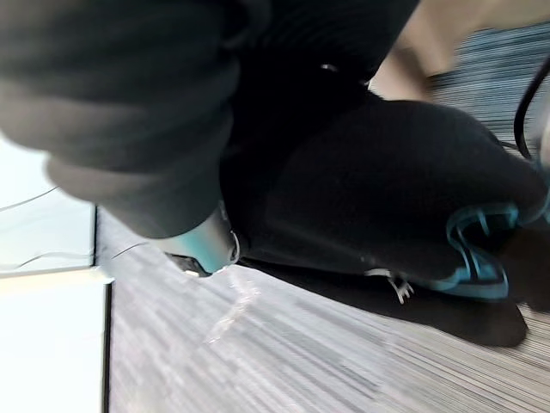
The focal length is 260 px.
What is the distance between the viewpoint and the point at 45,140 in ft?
0.22

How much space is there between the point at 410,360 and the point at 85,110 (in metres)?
0.77

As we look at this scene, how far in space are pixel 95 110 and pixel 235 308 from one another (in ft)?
3.46

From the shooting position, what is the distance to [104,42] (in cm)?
5.2

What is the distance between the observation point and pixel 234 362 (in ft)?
3.23

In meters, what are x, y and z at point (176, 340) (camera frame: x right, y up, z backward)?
(-0.450, -0.608, -1.278)

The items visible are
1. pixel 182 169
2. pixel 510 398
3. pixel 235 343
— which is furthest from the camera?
pixel 235 343

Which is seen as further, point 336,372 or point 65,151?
point 336,372

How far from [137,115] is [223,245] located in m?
0.08

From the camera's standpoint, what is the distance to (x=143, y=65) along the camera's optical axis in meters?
0.06

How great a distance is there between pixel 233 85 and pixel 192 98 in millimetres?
14

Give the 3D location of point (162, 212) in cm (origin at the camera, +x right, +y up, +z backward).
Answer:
(-3.9, 0.2, -9.7)

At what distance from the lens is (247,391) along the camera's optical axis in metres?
0.92

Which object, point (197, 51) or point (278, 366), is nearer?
point (197, 51)

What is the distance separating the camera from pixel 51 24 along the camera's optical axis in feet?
0.15

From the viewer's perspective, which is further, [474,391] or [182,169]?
[474,391]

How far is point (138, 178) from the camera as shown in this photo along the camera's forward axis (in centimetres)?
8.1

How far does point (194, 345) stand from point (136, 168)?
1.28 metres

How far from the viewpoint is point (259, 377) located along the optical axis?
2.932 feet

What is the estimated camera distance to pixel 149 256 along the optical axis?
167.7 centimetres

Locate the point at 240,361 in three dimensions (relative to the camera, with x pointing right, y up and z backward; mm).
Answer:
(-104, -541, -968)

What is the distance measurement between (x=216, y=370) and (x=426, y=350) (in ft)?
2.56

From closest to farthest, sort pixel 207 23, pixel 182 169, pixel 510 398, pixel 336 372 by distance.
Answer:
pixel 207 23 < pixel 182 169 < pixel 510 398 < pixel 336 372
